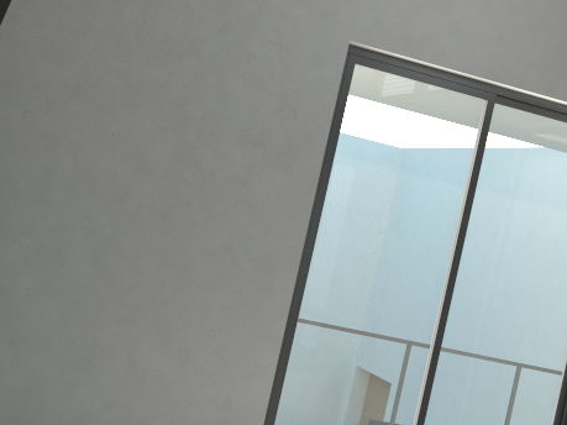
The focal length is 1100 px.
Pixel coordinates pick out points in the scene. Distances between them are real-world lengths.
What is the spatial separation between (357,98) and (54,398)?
240 cm

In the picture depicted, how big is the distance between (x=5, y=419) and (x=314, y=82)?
2.49 meters

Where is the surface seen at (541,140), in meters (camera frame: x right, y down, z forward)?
(1.59, -0.45, 6.76)

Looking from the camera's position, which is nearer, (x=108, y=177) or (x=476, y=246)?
(x=108, y=177)

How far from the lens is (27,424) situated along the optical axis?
19.0ft

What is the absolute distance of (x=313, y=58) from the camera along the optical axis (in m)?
6.16

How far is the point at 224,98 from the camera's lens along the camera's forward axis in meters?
6.02

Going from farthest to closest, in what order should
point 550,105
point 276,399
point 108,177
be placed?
point 550,105 > point 276,399 > point 108,177

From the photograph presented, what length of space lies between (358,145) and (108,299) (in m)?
1.70

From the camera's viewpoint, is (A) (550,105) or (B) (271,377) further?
(A) (550,105)

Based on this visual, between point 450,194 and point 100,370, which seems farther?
point 450,194

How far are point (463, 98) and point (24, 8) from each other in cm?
262

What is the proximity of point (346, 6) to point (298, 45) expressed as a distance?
1.20ft

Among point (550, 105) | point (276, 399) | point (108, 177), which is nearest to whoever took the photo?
point (108, 177)

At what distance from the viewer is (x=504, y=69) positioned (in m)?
6.52

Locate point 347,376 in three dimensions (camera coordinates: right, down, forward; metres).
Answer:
(0.37, 0.96, 6.44)

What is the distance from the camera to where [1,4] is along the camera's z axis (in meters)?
2.80

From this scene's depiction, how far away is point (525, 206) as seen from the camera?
22.2 feet

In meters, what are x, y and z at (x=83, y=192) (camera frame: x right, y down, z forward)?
(-1.07, -0.11, 5.82)

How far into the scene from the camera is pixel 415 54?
20.8 ft

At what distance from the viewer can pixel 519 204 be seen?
6742 millimetres

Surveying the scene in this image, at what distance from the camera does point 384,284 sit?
21.3ft

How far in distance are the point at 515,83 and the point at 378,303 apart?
1.54m
